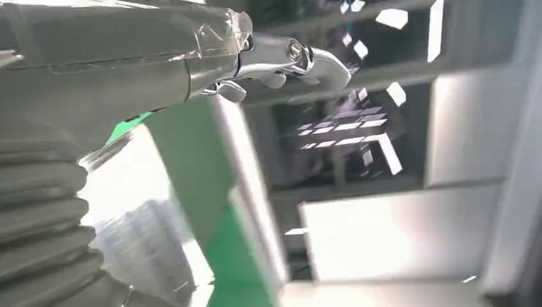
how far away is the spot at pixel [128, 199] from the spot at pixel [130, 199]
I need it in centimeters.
0.4 cm

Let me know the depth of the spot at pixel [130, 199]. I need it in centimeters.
35.8 cm

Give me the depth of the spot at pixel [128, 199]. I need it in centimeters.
35.3 cm

